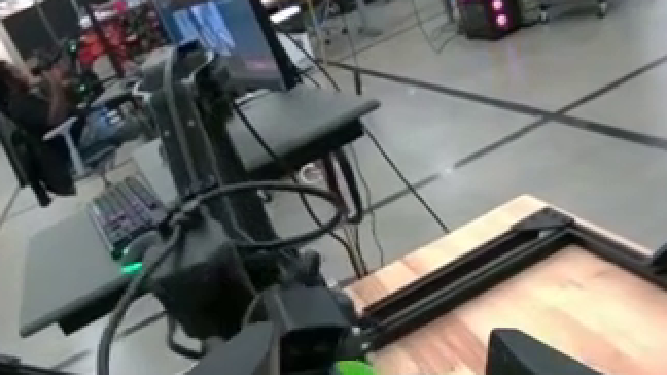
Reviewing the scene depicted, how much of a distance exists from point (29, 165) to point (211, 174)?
4.22 metres

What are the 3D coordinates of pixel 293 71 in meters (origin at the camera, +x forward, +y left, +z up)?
(1.163, 0.070, 0.197)

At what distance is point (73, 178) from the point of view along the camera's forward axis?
14.501ft

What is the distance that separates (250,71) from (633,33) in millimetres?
3859

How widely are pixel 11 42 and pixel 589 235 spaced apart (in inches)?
211.16

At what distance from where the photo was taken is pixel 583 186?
2930mm

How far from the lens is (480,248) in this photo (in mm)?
932

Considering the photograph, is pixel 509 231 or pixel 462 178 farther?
pixel 462 178

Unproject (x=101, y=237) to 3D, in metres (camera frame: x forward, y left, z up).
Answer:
(1.444, 0.507, -0.112)

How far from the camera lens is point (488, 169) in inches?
134.23

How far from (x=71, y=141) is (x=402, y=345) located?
13.205 ft

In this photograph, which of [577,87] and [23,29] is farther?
[23,29]

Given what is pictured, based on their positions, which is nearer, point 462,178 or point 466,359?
point 466,359

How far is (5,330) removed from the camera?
3.49 metres

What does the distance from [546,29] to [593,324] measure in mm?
4845

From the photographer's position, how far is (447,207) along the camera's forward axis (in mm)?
3195

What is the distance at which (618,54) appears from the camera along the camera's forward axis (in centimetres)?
418.3

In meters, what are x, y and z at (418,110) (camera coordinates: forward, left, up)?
(4.632, -0.581, 0.519)

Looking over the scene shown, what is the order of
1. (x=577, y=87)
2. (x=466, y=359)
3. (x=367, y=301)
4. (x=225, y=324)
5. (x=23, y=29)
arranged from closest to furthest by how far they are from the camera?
(x=225, y=324), (x=466, y=359), (x=367, y=301), (x=577, y=87), (x=23, y=29)

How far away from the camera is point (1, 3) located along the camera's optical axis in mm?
5153

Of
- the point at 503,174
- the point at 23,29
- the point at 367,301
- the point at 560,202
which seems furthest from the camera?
the point at 23,29

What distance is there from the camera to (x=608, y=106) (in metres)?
3.59

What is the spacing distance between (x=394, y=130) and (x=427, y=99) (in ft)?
1.58
